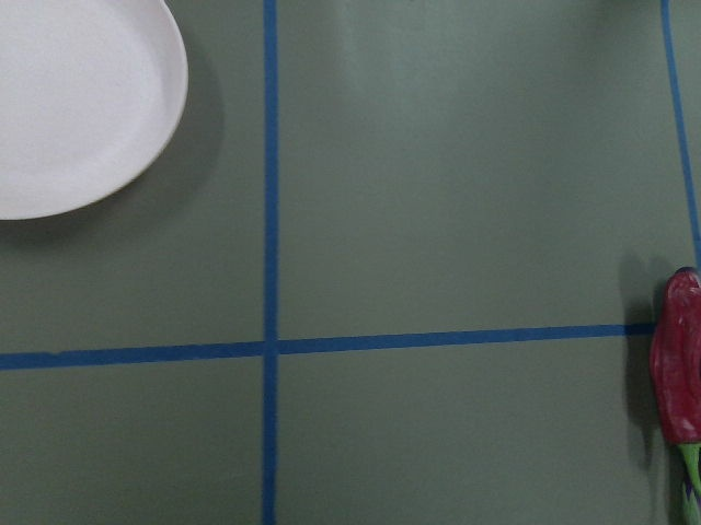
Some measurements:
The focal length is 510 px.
(1) Range to the chili? Answer not visible if you can't see it.
Solution: About 396 millimetres
(2) Please tell me whether the spot at pixel (582, 503) or the pink plate is farther from the camera. Answer not visible if you can't see it.
Solution: The spot at pixel (582, 503)
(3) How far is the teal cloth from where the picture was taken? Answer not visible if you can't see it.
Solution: not visible
